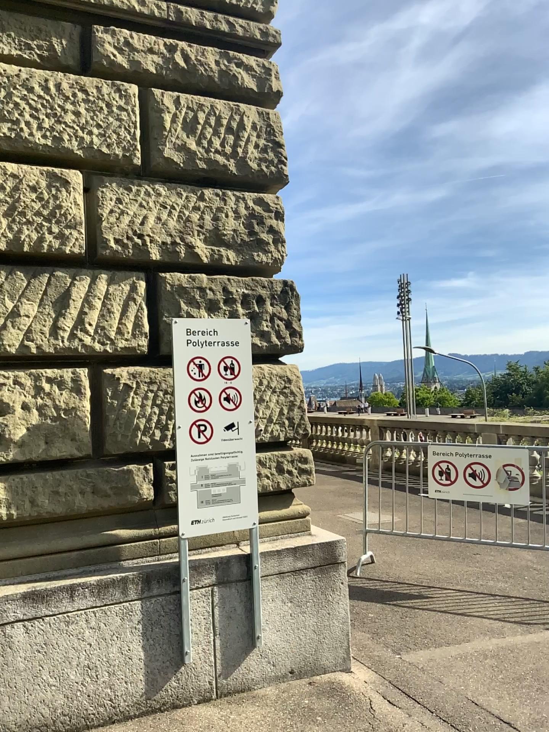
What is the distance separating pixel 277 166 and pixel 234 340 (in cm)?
113

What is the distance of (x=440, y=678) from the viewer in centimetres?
331

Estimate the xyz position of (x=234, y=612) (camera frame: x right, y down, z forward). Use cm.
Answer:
(-20, 130, 313)

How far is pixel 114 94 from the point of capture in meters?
3.23

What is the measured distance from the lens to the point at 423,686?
3227 mm

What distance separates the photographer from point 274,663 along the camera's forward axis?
3232mm

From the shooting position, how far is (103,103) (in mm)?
3207

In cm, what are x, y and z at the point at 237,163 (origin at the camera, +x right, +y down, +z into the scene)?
(-21, -112, 350)

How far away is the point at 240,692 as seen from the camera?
3.16 m

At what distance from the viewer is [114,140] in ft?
10.6

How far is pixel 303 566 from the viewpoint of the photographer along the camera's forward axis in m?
3.35

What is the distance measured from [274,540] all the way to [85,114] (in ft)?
8.17

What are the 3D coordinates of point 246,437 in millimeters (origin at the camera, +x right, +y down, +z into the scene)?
(-143, 415, 3186)

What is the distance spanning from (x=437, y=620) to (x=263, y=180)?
3.08 metres

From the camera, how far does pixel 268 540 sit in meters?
3.38
